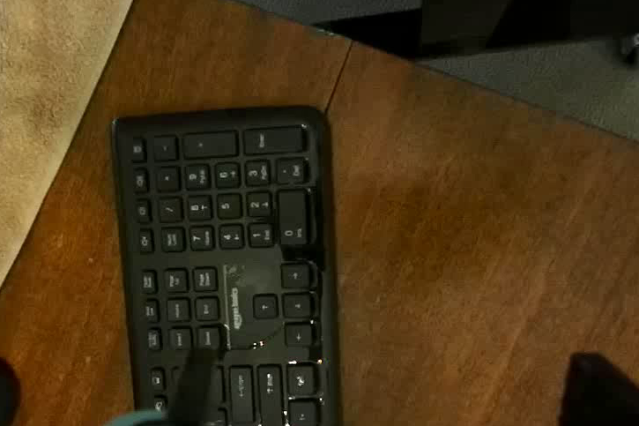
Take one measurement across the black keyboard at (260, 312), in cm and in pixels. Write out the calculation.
Actual size ≈ 13.6 cm
Edge pixels: (128, 320), (335, 308)
Size in pixels = √((335 - 128)² + (320 - 308)²) = 207 px
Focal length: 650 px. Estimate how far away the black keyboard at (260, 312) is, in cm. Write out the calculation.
Distance from the camera = focal length × actual size / size in pixels = 650 × 13.6 / 207 = 42.7 cm
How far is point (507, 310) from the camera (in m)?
0.394
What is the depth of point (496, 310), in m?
0.395
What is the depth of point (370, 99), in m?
0.391
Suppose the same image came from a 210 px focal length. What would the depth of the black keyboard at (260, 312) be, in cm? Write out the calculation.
Distance from the camera = focal length × actual size / size in pixels = 210 × 13.6 / 207 = 13.8 cm
